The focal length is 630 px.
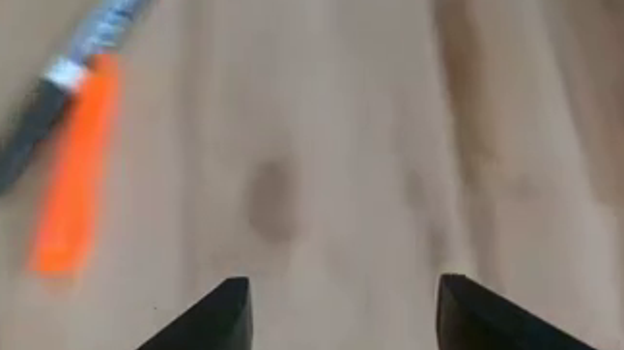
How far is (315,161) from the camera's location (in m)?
0.221

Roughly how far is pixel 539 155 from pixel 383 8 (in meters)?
0.083

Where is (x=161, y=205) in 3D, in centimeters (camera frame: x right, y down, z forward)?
(-5.2, 1.1, 21.6)

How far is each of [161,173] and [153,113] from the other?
0.025m

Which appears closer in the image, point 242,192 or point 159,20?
point 242,192

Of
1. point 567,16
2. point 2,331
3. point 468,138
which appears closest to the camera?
point 2,331

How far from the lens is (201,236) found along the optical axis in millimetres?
210

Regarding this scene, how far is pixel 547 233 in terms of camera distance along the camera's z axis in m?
0.206

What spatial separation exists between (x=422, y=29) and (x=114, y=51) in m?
0.120

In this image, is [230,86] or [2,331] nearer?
[2,331]

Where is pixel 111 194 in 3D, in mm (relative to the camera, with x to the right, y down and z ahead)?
(-71, 7, 219)

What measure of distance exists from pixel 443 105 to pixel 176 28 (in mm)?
108

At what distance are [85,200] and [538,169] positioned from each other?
156 millimetres

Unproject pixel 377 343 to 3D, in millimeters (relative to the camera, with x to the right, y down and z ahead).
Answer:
(20, 52, 193)

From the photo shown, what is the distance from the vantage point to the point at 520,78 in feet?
0.763

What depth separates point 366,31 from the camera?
244 mm

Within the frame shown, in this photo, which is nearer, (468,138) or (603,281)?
(603,281)

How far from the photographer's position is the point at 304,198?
0.215 m

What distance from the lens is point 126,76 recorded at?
240mm

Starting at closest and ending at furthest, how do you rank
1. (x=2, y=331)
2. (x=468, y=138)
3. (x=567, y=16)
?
(x=2, y=331) < (x=468, y=138) < (x=567, y=16)

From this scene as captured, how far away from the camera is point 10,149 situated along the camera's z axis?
0.220 meters

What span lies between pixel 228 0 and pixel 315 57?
45 millimetres

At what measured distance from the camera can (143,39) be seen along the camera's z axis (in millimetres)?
247
